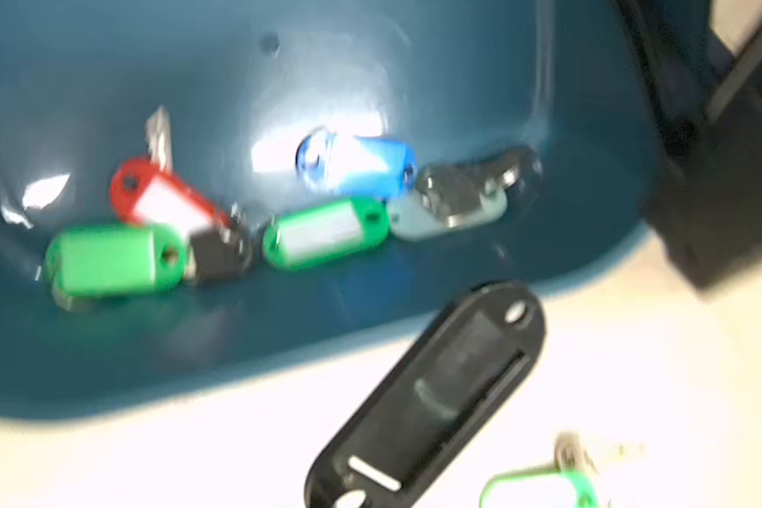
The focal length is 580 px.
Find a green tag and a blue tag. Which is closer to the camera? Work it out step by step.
Green tag: pixel (98, 260), depth: about 19.2 cm
Blue tag: pixel (368, 167), depth: about 21.8 cm
Compare the depths: 19.2 < 21.8
Closer: green tag
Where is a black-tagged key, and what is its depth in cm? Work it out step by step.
Location: (488, 370)
Edge pixels: (386, 375), (465, 445)
Apparent size = sqrt((465 - 386)^2 + (445 - 375)^2) = 106 px
Physical size: about 1.9 cm
Depth = focal length * physical size / apparent size = 580 * 1.9 / 106 = 10.4 cm
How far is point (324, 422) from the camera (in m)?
0.22
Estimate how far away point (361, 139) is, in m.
0.22
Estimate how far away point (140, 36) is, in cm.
20.1
